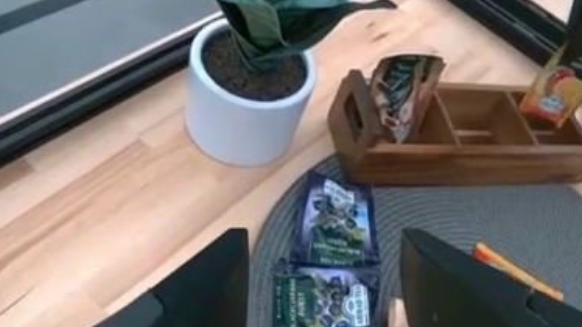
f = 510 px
camera depth of the spot at pixel (335, 78): 48.9 centimeters
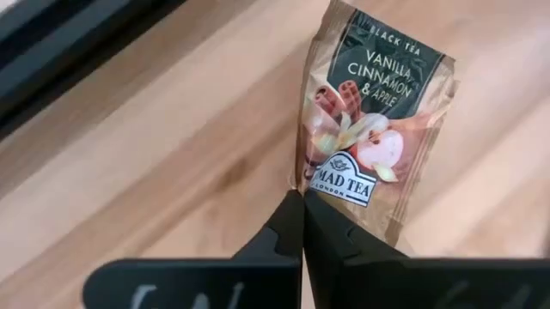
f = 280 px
camera depth of the spot at pixel (253, 223): 11.5 centimeters
